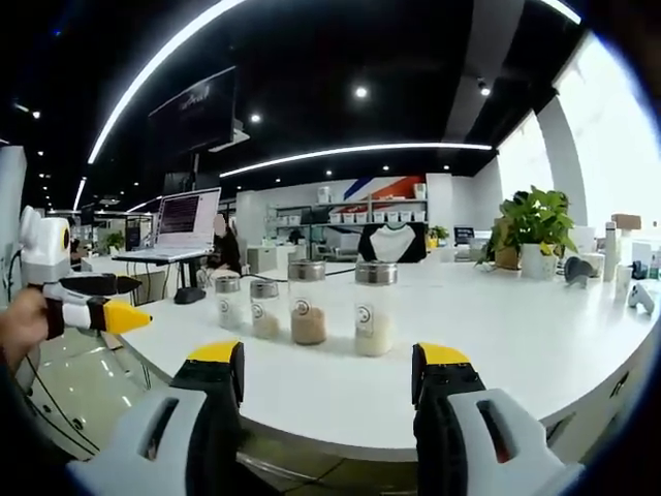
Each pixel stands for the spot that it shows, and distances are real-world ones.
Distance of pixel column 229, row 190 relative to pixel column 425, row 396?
My estimate is 20.3 ft.
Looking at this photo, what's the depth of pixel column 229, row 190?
About 17.7 ft.
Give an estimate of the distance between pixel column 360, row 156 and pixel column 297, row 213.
Roughly 7.1 ft in a straight line.
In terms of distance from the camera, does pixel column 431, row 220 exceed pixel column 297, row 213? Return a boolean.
false
